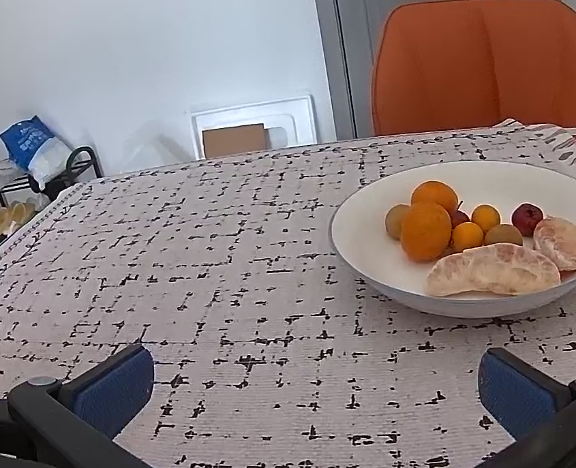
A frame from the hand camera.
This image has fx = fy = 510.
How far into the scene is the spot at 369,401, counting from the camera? ~25.9 centimetres
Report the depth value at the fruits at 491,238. ~33.7 centimetres
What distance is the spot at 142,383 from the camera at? ~12.2 centimetres
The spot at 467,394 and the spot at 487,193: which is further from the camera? The spot at 487,193
